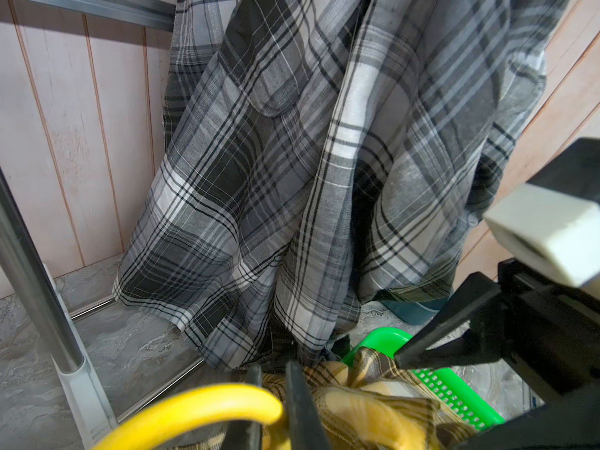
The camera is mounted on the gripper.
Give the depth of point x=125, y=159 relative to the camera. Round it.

40 centimeters

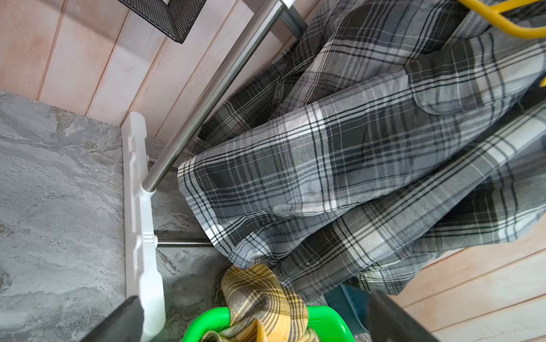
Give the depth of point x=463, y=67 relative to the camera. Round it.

23 centimeters

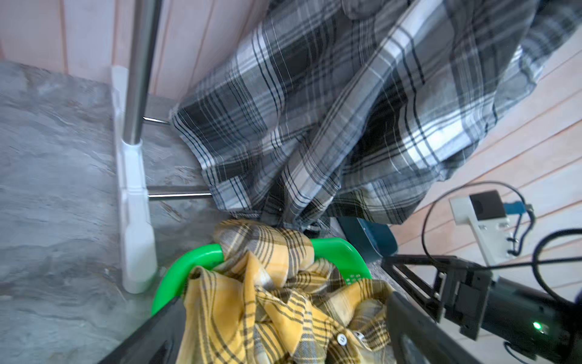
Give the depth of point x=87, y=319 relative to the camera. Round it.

23 centimeters

